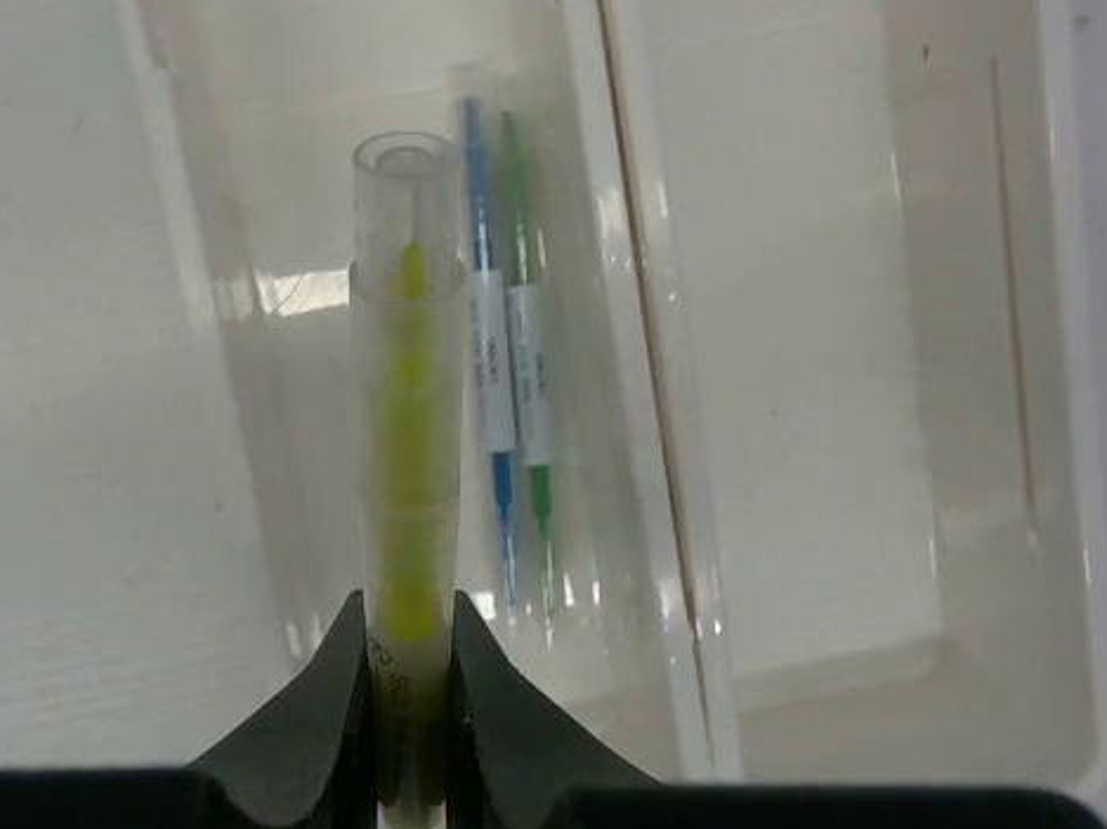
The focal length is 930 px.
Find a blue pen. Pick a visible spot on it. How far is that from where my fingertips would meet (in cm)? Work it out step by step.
Where the fingertips would meet: at (413, 591), depth: about 14.9 cm
Blue pen: at (489, 310), depth: about 25.0 cm
Ahead = object depth - fingertip depth = 25.0 - 14.9 = 10.1 cm
Right of the fingertips: about 2.0 cm
Down from the fingertips: about -6.3 cm
Straight-line distance = sqrt(ahead^2 + right^2 + down^2) = sqrt(10.1^2 + 2.0^2 + (-6.3)^2) = 12.1 cm
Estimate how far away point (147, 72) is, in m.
0.192
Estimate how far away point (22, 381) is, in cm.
25.7
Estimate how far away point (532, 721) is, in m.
0.095
